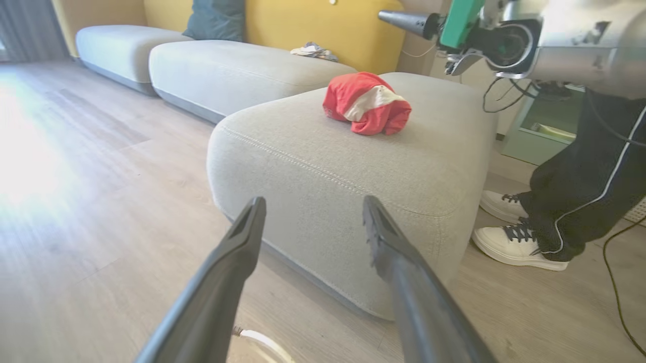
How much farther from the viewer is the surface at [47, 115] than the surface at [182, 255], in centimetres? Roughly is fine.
The surface at [47, 115] is 62 centimetres farther back.
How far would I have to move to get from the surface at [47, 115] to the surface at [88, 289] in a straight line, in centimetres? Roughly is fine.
Approximately 132 centimetres.
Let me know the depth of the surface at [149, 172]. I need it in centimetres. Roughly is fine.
The depth is 93 centimetres.
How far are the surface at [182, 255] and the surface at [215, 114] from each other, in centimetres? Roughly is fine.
77 centimetres
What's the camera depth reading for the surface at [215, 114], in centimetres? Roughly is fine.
I'd estimate 121 centimetres.
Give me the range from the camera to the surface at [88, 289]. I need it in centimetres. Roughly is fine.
Close to 54 centimetres.
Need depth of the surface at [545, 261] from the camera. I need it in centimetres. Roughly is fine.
Roughly 71 centimetres from the viewpoint.
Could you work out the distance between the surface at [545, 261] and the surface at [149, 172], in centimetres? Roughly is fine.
136 centimetres or so.
